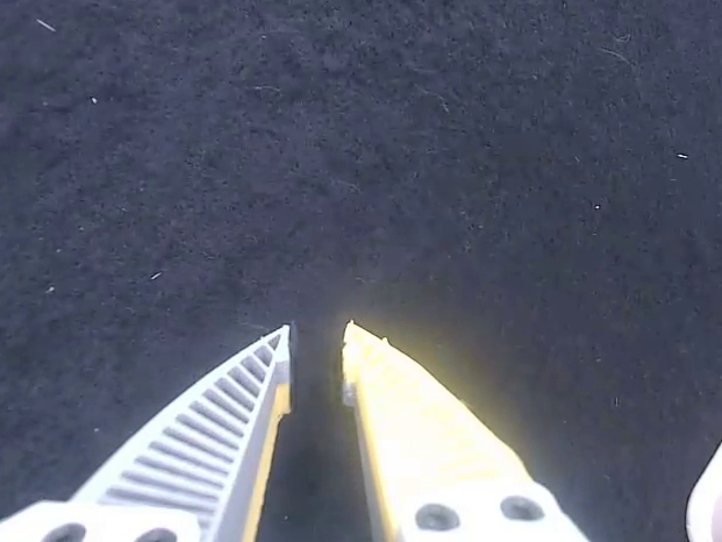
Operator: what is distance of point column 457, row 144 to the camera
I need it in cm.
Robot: 19.2 cm
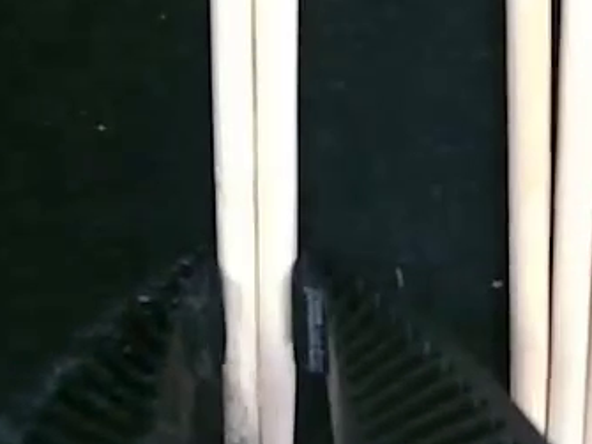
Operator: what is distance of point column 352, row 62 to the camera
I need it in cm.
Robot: 11.8 cm
